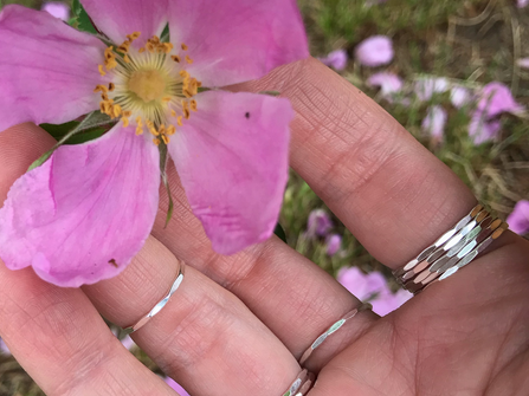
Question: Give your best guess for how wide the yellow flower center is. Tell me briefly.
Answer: About 0.6 inches across.

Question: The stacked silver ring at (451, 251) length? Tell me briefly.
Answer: 0.9 inches or so.

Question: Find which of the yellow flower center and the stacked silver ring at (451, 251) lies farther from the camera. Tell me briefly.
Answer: The farther one is the stacked silver ring.

